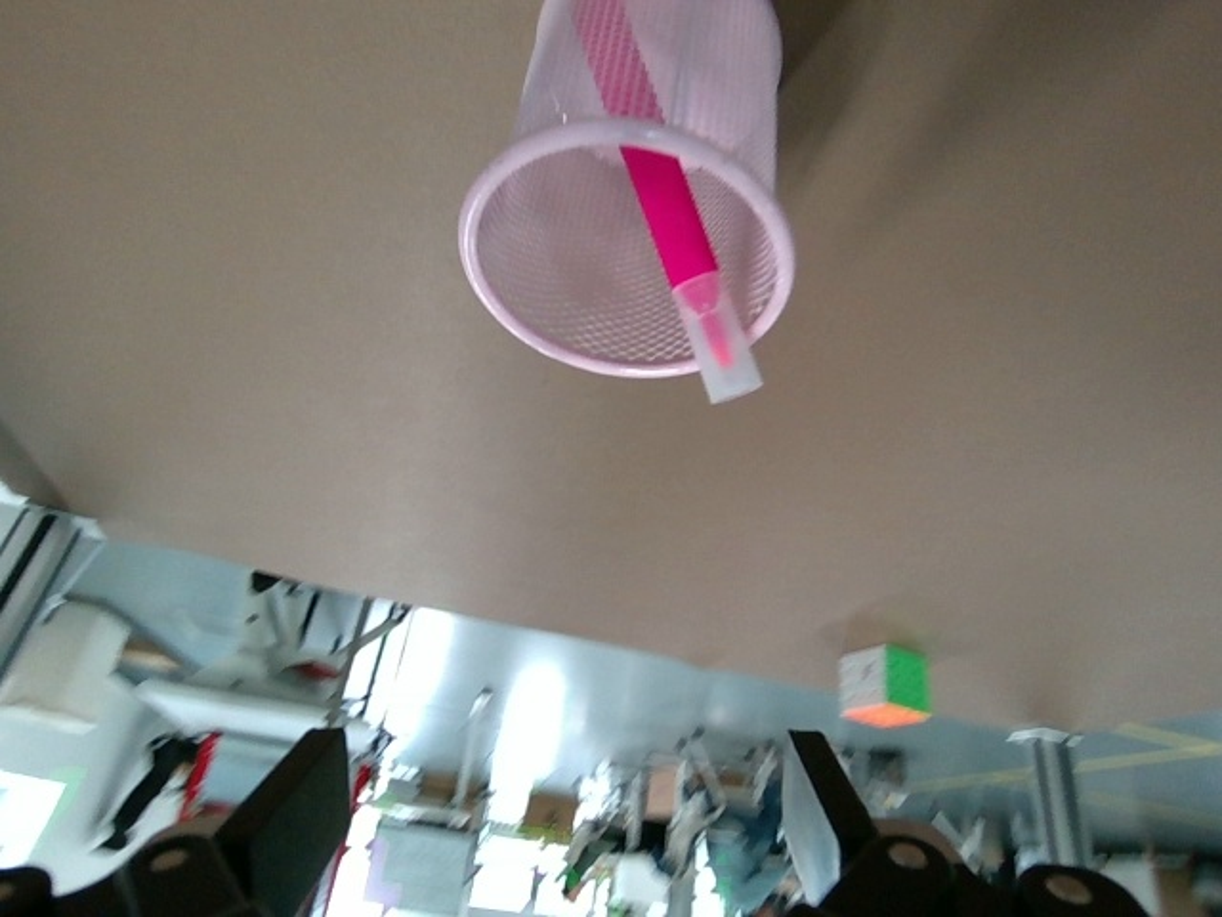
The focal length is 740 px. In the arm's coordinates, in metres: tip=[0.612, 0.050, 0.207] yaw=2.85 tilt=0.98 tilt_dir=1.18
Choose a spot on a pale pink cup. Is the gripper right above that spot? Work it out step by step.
Pale pink cup: at (611, 230)
Where the gripper would land: (661, 141)
Error right in the picture ≈ -0.013 m
Error up in the picture ≈ -0.003 m
Picture right, in the arm's axes = (cos(yaw), sin(yaw)) = (cos(2.85), sin(2.85)) = (-0.958, 0.287)
Picture up, in the arm's axes = (-sin(yaw), cos(yaw)) = (-0.287, -0.958)
Move = error right × picture right + error up × picture up = -0.013 × (-0.958, 0.287) + (-0.003) × (-0.287, -0.958) = (0.013, -0.001) m
Target = tip + move = (0.612, 0.050) + (0.013, -0.001) = (0.625, 0.049) m
Distance to move = √(0.013² + (-0.001)²) = 0.013 m
Lined up (within 0.02 m)? 0.013 < 0.02, so yes
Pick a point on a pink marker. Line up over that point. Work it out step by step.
Pink marker: at (669, 213)
Where the gripper would land: (661, 141)
Error right in the picture ≈ 0.008 m
Error up in the picture ≈ 0.037 m, after correcting for the viewing angle (in raw pixels, the point is below the landing spot)
Picture right, in the arm's axes = (cos(yaw), sin(yaw)) = (cos(2.85), sin(2.85)) = (-0.958, 0.287)
Picture up, in the arm's axes = (-sin(yaw), cos(yaw)) = (-0.287, -0.958)
Move = error right × picture right + error up × picture up = 0.008 × (-0.958, 0.287) + 0.037 × (-0.287, -0.958) = (-0.018, -0.033) m
Target = tip + move = (0.612, 0.050) + (-0.018, -0.033) = (0.594, 0.017) m
Distance to move = √((-0.018)² + (-0.033)²) = 0.038 m
Already lined up (within 0.02 m)? 0.038 ≥ 0.02, so no
